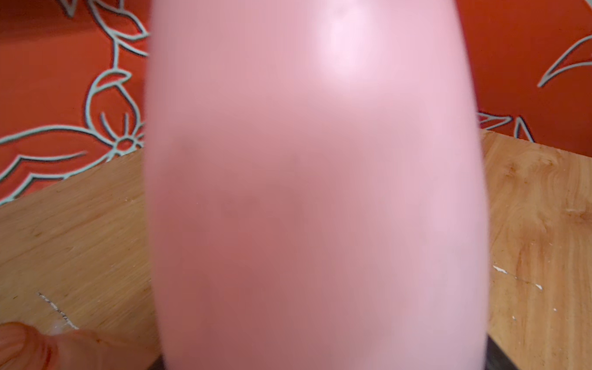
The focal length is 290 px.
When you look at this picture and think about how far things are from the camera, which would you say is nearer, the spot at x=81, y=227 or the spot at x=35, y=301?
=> spot at x=35, y=301
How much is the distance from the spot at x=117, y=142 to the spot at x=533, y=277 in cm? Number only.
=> 58.6
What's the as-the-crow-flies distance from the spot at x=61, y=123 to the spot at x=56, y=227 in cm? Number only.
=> 15.1
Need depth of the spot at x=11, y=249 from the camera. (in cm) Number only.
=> 35.5
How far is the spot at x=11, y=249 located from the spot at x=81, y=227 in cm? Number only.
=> 5.8
